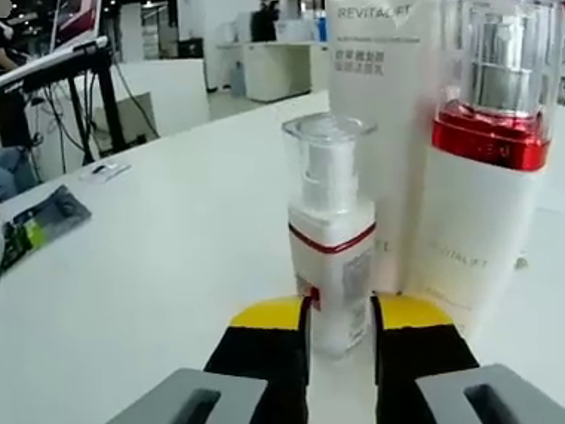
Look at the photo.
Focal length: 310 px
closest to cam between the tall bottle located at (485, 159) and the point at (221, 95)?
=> the tall bottle located at (485, 159)
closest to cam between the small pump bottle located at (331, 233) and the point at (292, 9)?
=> the small pump bottle located at (331, 233)
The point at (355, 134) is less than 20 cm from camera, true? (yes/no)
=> yes
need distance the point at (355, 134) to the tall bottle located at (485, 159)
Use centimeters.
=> ~4 cm
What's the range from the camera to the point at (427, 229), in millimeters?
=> ~101 mm
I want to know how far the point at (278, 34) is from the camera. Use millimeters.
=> ~3093 mm
